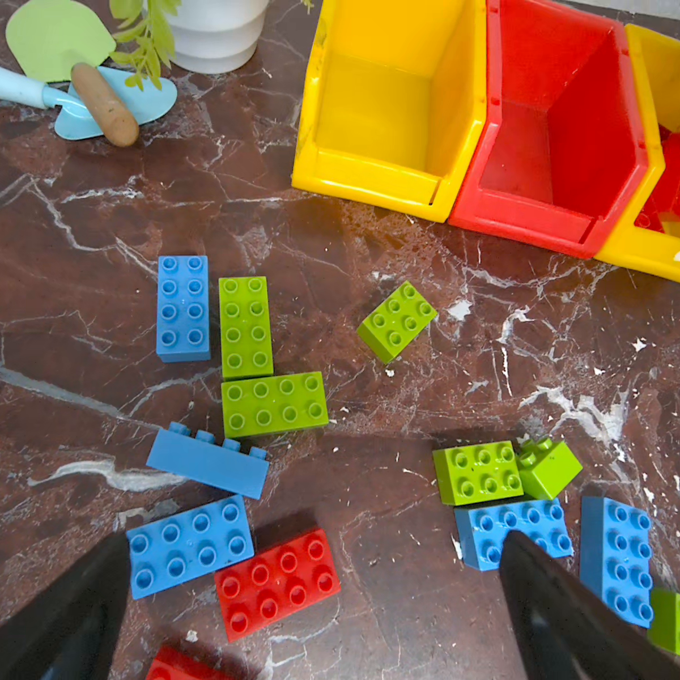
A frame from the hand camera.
Scanning the photo from right to left, which object comes up first: the lime green lego located at x=404, y=313 or the blue lego located at x=616, y=553? Format: JSON
Answer: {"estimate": "the blue lego"}
Answer true or false: in the wrist camera view, the gripper is to the right of the blue lego located at x=616, y=553. Format: JSON
Answer: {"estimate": "false"}
Reading the image from its top edge downward, does the lime green lego located at x=404, y=313 come after the blue lego located at x=616, y=553? Format: JSON
Answer: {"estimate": "no"}
